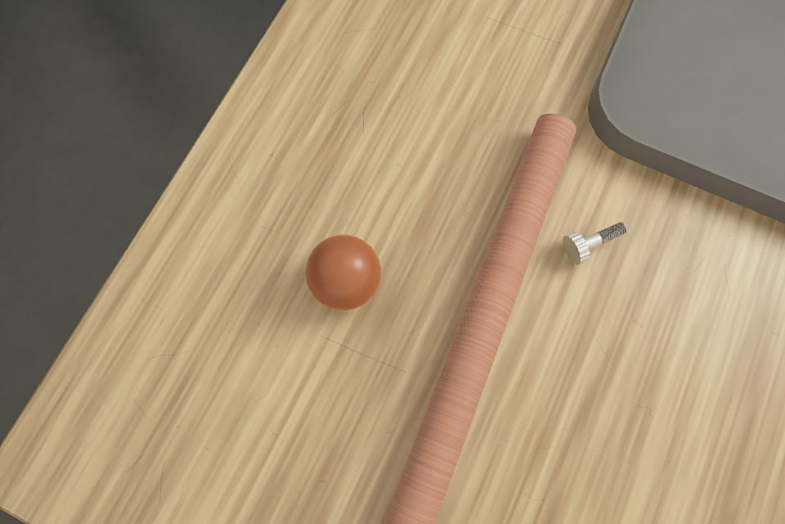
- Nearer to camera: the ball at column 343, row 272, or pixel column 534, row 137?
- the ball at column 343, row 272
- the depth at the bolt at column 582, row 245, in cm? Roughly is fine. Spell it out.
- thirty-four centimetres
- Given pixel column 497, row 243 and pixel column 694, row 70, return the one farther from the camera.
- pixel column 694, row 70
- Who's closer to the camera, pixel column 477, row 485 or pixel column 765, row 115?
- pixel column 477, row 485
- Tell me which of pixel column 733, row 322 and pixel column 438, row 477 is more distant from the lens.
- pixel column 733, row 322
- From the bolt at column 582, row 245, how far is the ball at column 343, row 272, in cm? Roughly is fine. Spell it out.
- fourteen centimetres
